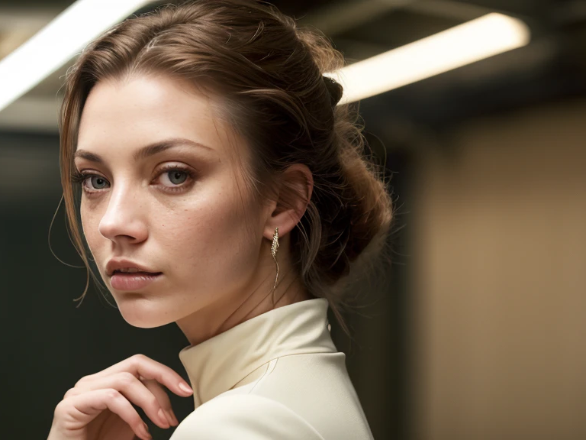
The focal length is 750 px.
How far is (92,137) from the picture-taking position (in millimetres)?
931

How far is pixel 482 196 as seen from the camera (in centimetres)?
410

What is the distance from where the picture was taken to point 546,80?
3.48 meters

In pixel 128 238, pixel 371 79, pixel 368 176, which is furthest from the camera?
pixel 371 79

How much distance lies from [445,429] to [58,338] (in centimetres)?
256

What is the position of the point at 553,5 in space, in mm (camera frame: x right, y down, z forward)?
(1038, -852, 2970)

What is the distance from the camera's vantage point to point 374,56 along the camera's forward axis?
3.28 metres

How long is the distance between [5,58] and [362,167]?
5.31 feet

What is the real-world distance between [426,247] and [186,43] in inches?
133

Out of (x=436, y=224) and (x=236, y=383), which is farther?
(x=436, y=224)

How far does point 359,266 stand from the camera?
4.18ft

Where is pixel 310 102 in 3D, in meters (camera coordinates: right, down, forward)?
(0.02, -0.16, 1.03)

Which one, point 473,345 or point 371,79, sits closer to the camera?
point 371,79

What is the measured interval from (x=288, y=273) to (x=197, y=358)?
17 cm

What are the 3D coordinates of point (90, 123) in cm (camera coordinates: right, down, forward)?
(-26, -12, 95)

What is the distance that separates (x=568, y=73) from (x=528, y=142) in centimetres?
57

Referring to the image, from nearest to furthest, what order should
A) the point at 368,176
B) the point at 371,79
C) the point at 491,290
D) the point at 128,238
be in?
the point at 128,238 < the point at 368,176 < the point at 371,79 < the point at 491,290

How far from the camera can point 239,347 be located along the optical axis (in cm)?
94

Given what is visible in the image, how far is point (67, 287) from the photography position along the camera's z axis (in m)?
2.36

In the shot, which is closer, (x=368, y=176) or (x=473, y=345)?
(x=368, y=176)

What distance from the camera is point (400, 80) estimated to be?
11.1 ft

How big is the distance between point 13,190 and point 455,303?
101 inches

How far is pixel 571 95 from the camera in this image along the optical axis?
368 centimetres
